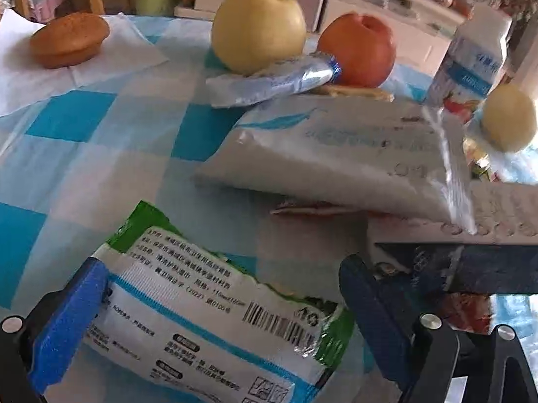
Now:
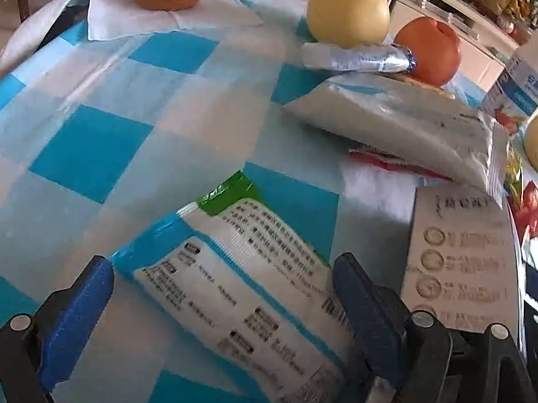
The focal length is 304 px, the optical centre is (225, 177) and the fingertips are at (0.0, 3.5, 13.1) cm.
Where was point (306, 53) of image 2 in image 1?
[209, 91]
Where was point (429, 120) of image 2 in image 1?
[367, 141]
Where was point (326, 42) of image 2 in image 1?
[231, 72]
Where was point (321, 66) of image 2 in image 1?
[226, 105]
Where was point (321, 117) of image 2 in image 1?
[232, 177]
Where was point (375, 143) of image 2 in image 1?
[303, 192]
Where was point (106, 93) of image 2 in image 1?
[4, 181]
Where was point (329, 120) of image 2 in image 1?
[242, 178]
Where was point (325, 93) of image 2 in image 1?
[235, 145]
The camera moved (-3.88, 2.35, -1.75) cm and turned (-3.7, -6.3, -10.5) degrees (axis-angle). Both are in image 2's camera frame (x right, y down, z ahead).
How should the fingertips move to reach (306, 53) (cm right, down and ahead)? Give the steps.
In image 1: (209, 91)
Lens distortion: too large to triangulate
Estimated depth ≈ 20.9 cm
Right of the camera ≈ 6.1 cm
Down from the camera ≈ -9.3 cm
From the fingertips = (right, down, depth) − fingertips = (6.1, -9.3, 20.9) − (0.0, 3.5, 13.1) = (6.1, -12.8, 7.8) cm
If I closed now, would that point be between the fingertips? no
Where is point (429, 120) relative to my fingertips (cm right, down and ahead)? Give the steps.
In image 1: (367, 141)
Lens distortion: too large to triangulate
Estimated depth ≈ 14.4 cm
Right of the camera ≈ 11.8 cm
Down from the camera ≈ -3.3 cm
From the fingertips = (right, down, depth) − fingertips = (11.8, -3.3, 14.4) − (0.0, 3.5, 13.1) = (11.8, -6.8, 1.3) cm
If I closed now, would that point be between the fingertips? no
